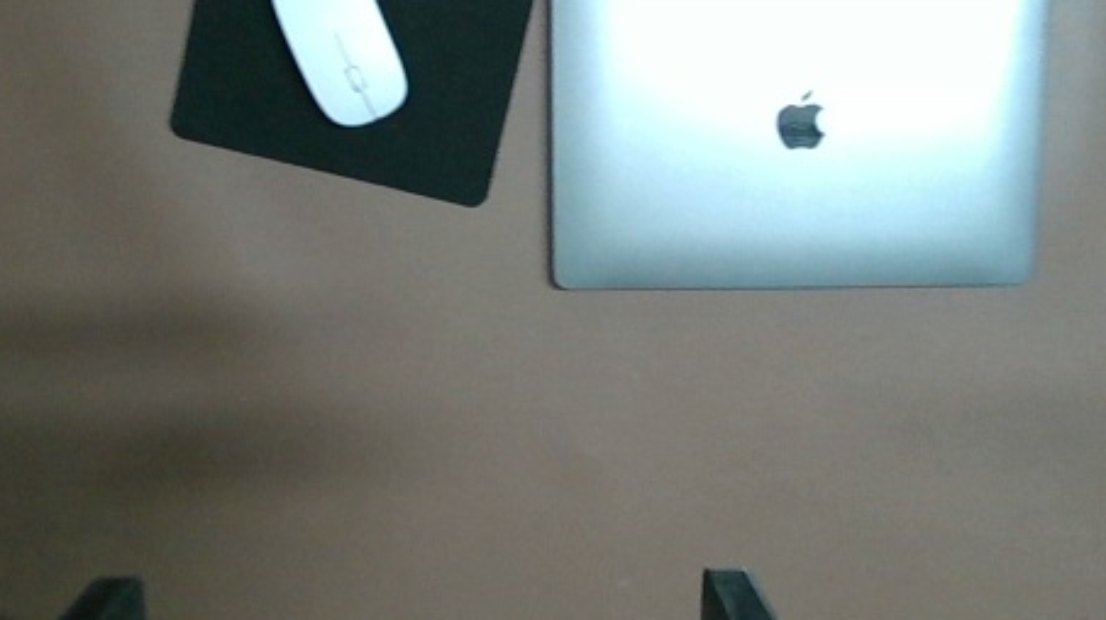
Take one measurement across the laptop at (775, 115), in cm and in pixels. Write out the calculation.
Real span ≈ 30.3 cm
Edge pixels: (553, 115), (1041, 115)
Span in the image = 1041 − 553 = 488 px
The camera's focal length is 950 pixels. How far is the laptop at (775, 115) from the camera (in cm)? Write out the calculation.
Distance = focal length × real span ÷ span in the image = 950 × 30.3 ÷ 488 = 59.0 cm
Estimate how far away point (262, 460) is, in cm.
62.7
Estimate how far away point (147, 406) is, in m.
0.625
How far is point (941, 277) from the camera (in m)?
0.596
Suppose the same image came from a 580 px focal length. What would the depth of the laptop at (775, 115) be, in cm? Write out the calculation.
Distance = focal length × real span ÷ span in the image = 580 × 30.3 ÷ 488 = 36.0 cm
